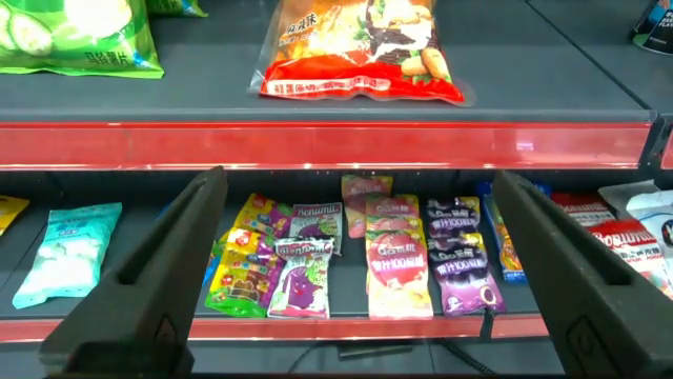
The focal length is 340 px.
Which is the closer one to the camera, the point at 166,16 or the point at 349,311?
the point at 166,16

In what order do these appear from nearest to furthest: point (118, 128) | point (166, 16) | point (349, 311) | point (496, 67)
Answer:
point (118, 128) < point (496, 67) < point (166, 16) < point (349, 311)

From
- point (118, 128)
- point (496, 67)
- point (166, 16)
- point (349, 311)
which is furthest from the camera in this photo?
point (349, 311)

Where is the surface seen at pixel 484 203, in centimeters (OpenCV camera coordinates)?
(30.8, 1.3, 72.4)

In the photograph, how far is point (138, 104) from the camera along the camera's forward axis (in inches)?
11.53

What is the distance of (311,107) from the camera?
288 mm

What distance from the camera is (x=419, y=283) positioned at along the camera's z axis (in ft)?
2.034

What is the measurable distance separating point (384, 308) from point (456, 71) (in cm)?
40.9

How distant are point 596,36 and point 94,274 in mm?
847

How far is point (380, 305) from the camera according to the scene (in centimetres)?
60.2

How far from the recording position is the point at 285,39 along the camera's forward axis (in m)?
0.304

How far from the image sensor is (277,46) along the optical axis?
0.307 metres

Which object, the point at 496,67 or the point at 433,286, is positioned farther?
the point at 433,286

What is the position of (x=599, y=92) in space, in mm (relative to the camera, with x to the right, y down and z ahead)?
(245, -98, 322)

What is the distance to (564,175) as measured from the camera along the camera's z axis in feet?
2.528

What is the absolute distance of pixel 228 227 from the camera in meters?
0.706

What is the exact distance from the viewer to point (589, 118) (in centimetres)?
29.2

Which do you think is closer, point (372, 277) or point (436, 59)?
point (436, 59)

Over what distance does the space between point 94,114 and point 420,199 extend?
2.008 feet

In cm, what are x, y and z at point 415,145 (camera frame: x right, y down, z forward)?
(6.7, -4.3, 29.1)

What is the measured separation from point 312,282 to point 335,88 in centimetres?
39.5

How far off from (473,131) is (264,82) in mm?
183

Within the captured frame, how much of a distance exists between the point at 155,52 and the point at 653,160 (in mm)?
472
